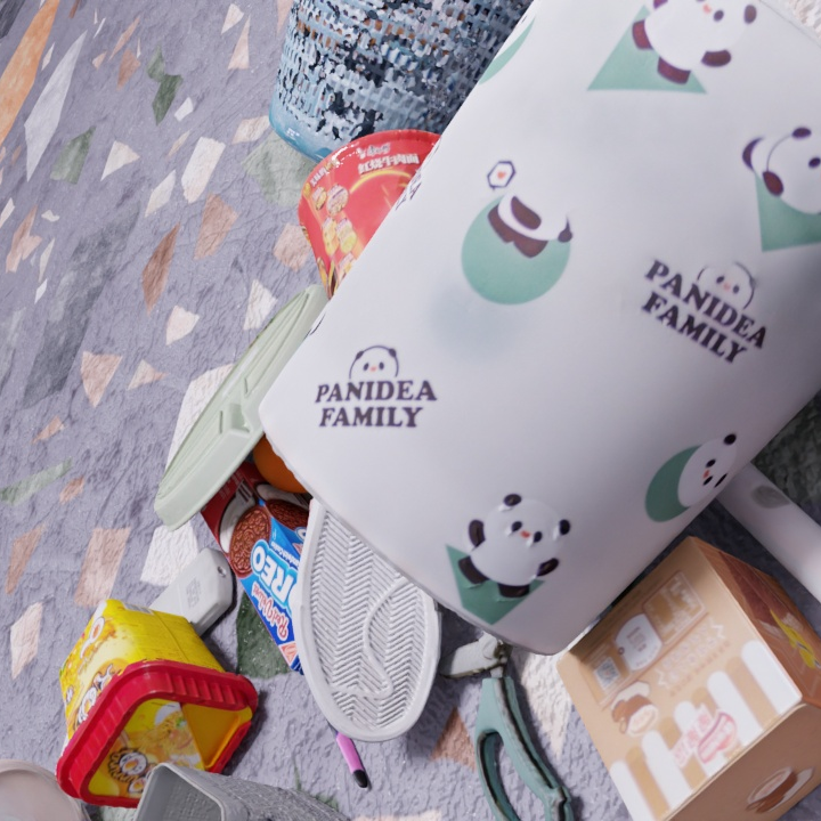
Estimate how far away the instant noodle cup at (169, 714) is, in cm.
75.9
